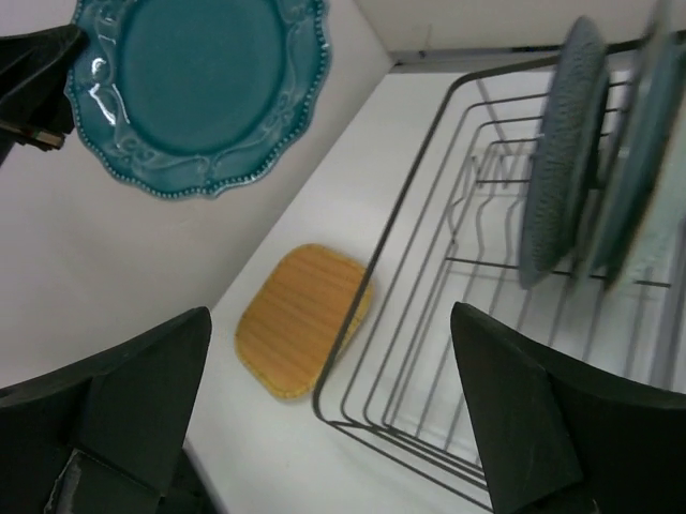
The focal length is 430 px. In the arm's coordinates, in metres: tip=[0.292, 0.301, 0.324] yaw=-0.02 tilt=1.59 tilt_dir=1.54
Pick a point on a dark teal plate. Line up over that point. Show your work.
Dark teal plate: at (191, 95)
Where the gripper would land: (541, 486)
Gap right in the image ≈ -0.097 m
Gap up in the image ≈ 0.199 m
Image right, in the arm's axes = (cos(yaw), sin(yaw)) = (cos(-0.02), sin(-0.02)) = (1.000, -0.020)
Image up, in the arm's axes = (-sin(yaw), cos(yaw)) = (0.020, 1.000)
Move = gap right * image right + gap up * image up = -0.097 * (1.000, -0.020) + 0.199 * (0.020, 1.000) = (-0.093, 0.201) m
Target = tip + move = (0.292, 0.301) + (-0.093, 0.201) = (0.199, 0.502) m
Distance to move = sqrt((-0.093)^2 + 0.201^2) = 0.221 m
Lined up before moving (within 0.02 m)? 0.221 >= 0.02, so no
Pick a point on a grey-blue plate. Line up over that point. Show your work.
Grey-blue plate: at (577, 95)
Where the gripper would land: (541, 486)
Gap right in the image ≈ 0.125 m
Gap up in the image ≈ 0.168 m
Image right, in the arm's axes = (cos(yaw), sin(yaw)) = (cos(-0.02), sin(-0.02)) = (1.000, -0.020)
Image up, in the arm's axes = (-sin(yaw), cos(yaw)) = (0.020, 1.000)
Move = gap right * image right + gap up * image up = 0.125 * (1.000, -0.020) + 0.168 * (0.020, 1.000) = (0.128, 0.166) m
Target = tip + move = (0.292, 0.301) + (0.128, 0.166) = (0.420, 0.467) m
Distance to move = sqrt(0.128^2 + 0.166^2) = 0.210 m
Lined up before moving (within 0.02 m)? 0.210 >= 0.02, so no
